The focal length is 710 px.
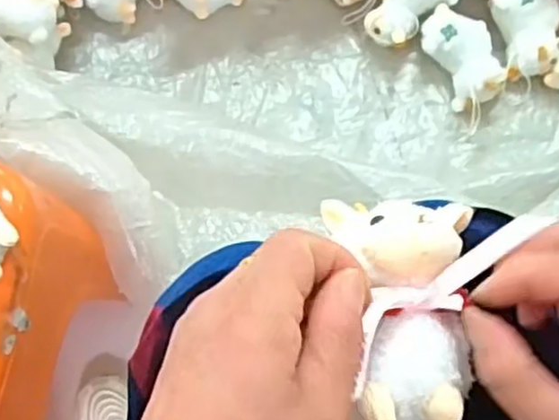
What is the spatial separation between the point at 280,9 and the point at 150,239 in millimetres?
423

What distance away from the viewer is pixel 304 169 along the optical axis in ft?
2.254

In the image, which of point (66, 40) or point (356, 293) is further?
point (66, 40)

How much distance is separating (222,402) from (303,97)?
2.272ft

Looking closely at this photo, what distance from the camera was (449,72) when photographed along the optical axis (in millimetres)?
886

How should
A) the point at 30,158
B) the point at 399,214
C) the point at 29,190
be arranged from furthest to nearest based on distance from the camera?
the point at 30,158
the point at 29,190
the point at 399,214

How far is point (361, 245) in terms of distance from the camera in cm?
31.6

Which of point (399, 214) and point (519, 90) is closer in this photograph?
point (399, 214)

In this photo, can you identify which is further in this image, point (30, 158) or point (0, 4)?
point (0, 4)

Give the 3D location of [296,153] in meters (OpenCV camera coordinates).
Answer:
(0.016, -0.054, 0.684)

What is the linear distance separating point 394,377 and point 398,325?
0.072 feet

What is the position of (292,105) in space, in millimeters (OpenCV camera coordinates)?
(17, -130, 895)

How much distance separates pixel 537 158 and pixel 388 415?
2.225 feet

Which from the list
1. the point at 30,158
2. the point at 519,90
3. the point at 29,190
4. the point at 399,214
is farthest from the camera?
the point at 519,90

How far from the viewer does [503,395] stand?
0.955 feet

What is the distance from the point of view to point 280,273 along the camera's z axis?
0.861 feet

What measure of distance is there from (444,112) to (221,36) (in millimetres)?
300

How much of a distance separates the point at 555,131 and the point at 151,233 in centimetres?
53.0

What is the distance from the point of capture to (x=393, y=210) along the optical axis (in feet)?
1.070

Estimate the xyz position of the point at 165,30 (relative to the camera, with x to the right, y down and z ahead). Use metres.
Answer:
(-0.148, -0.233, 0.929)

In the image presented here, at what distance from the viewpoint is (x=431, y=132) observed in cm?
89.0

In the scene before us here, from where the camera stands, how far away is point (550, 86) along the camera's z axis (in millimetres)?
898

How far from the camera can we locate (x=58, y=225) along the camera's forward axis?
0.564 meters
